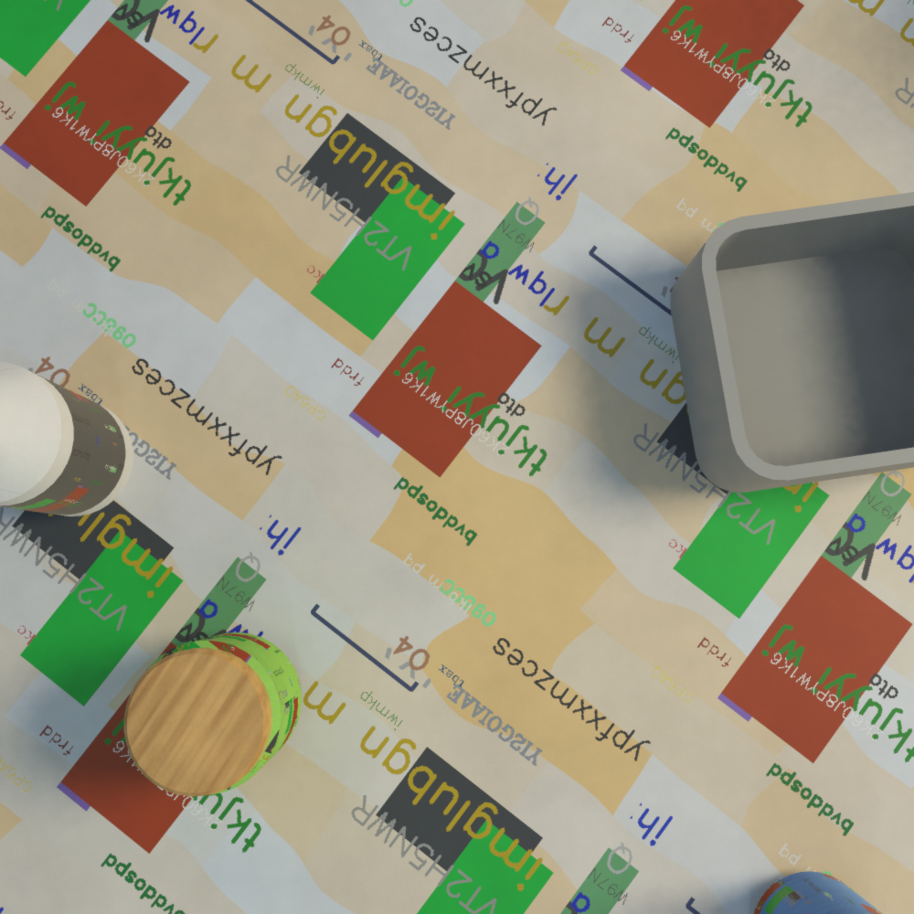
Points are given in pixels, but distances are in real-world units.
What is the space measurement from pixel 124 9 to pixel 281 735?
444mm

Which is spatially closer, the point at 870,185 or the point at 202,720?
the point at 202,720

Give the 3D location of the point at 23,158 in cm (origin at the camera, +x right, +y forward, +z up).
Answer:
(-26.1, 64.8, 17.9)

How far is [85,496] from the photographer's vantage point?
1.910 ft

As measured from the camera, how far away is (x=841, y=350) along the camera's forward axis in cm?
63.4

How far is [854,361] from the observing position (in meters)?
0.63

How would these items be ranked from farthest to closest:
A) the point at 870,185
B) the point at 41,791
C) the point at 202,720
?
the point at 870,185 → the point at 41,791 → the point at 202,720

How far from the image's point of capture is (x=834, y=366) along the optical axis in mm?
633

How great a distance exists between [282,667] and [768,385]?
32.1 cm

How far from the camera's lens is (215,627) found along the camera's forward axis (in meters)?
0.62

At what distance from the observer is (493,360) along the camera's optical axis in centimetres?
63.6

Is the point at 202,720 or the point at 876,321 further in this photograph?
the point at 876,321

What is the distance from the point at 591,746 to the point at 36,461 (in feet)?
1.10

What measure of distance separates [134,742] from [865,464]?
0.39m

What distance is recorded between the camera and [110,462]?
23.17 inches

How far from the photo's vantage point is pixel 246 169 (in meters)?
0.65

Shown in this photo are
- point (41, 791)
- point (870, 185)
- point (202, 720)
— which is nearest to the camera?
point (202, 720)

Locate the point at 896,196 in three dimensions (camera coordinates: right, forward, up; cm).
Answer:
(22.9, 56.2, 13.6)

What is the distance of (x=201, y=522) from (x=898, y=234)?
43.2 cm

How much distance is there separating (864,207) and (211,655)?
40.2 centimetres

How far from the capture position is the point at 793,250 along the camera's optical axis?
2.028 ft

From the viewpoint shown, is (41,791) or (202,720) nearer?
(202,720)

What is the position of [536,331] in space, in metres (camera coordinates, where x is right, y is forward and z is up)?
(0.047, 0.638, 0.074)
